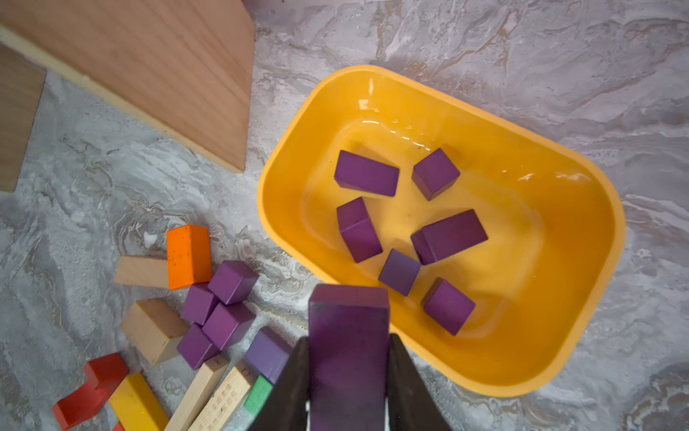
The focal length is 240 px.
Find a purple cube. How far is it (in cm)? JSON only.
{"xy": [348, 310], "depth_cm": 8.3}
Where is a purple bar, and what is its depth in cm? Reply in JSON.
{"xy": [458, 232], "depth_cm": 21.7}
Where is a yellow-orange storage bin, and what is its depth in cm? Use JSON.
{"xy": [534, 277], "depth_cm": 20.2}
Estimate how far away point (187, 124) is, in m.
0.21
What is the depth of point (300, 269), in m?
0.26
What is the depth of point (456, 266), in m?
0.22
